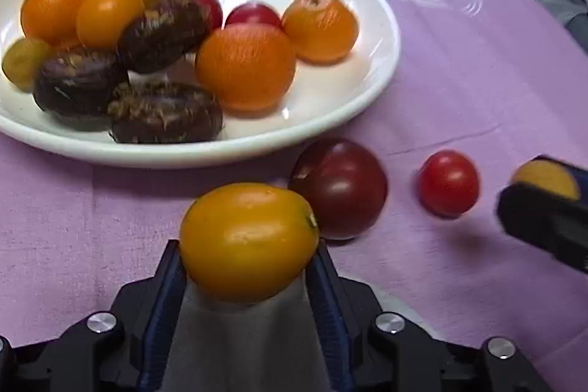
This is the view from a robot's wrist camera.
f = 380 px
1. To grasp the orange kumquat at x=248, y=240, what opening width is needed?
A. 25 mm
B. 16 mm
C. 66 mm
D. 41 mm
D
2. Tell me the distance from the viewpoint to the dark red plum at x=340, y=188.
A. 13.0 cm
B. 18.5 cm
A
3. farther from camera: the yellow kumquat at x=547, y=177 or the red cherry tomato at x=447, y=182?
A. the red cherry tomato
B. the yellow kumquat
A
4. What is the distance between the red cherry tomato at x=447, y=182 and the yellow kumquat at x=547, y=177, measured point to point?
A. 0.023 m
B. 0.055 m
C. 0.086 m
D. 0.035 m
B
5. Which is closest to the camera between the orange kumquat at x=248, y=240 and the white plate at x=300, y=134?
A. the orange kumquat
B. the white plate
A
